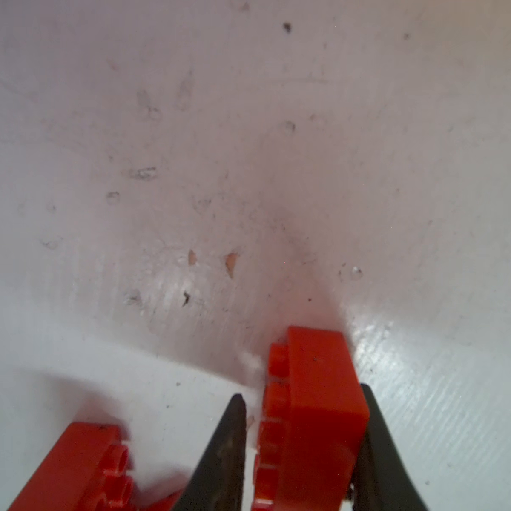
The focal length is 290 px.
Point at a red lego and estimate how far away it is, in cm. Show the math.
Location: (315, 409)
Opposite edges: (263, 416), (365, 429)
Span in the image = √((365 − 263)² + (429 − 416)²) = 103 px
Actual span ≈ 2.7 cm
Depth = focal length × actual span ÷ span in the image = 290 × 2.7 ÷ 103 = 7.6 cm
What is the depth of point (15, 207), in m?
0.09
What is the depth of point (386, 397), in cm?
10.7
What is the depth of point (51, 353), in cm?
10.2
